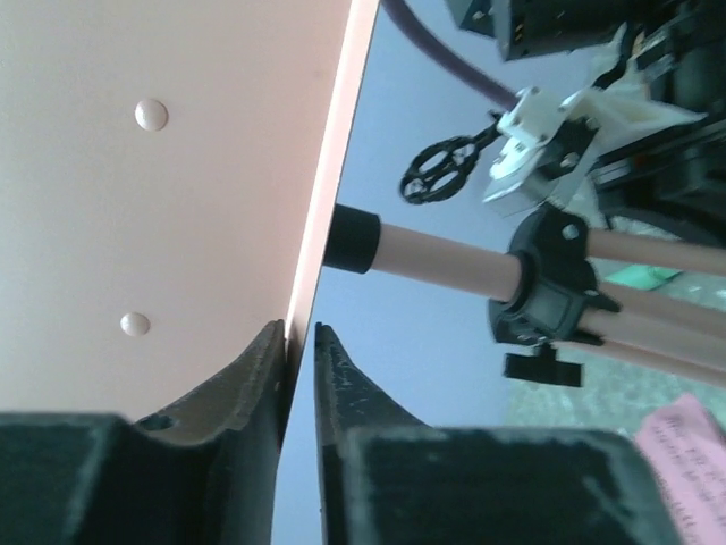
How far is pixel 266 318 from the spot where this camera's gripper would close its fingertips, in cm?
1.7

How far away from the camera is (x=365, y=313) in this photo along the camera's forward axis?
0.691m

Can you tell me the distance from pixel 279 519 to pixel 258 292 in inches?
25.18

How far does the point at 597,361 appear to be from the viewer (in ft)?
1.972

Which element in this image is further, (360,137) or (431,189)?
(360,137)

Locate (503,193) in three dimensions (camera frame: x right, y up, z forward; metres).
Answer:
(0.063, 0.036, 0.230)

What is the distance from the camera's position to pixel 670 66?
0.237m

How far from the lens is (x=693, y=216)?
24.1 cm

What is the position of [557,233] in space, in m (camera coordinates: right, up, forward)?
(0.076, 0.015, 0.200)

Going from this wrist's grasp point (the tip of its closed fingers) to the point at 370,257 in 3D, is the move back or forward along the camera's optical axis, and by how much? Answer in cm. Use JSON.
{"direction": "forward", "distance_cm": 3.7}

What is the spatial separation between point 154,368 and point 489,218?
623mm

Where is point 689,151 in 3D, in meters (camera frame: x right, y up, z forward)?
(0.135, 0.050, 0.215)

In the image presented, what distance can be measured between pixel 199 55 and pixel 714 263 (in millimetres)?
237

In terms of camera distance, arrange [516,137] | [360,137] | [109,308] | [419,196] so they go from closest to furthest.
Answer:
[109,308], [516,137], [419,196], [360,137]

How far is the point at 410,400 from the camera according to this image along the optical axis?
2.349 feet

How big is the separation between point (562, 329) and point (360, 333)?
0.517 metres

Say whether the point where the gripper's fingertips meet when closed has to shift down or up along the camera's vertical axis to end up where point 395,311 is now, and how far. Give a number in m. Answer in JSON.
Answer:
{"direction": "down", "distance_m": 0.037}

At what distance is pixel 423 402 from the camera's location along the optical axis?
72.1 centimetres

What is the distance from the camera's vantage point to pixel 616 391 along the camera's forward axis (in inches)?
22.17

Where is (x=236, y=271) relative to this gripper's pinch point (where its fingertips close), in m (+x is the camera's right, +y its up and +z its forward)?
(-0.021, 0.019, 0.006)

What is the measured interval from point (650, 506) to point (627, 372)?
1.954 feet

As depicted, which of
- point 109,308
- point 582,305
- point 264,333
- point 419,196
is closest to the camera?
point 264,333

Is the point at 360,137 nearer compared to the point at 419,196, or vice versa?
the point at 419,196

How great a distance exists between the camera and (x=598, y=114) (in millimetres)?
213

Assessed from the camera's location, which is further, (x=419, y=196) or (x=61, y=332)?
(x=419, y=196)

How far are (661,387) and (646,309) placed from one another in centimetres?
38.0

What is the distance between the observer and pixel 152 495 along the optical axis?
0.037m
